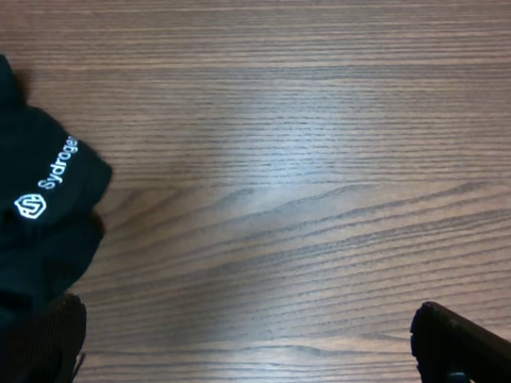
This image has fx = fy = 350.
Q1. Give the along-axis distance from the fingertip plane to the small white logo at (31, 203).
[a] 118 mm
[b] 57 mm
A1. [a]

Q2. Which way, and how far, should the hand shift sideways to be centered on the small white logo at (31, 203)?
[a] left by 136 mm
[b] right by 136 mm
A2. [a]

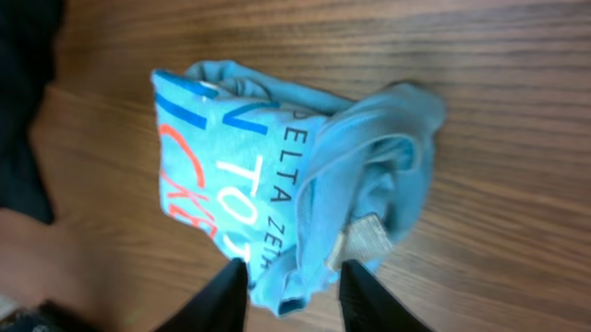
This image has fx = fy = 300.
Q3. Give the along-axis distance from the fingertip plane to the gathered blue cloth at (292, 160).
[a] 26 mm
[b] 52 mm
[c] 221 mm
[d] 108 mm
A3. [d]

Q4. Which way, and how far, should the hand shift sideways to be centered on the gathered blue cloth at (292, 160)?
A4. left by 1 mm

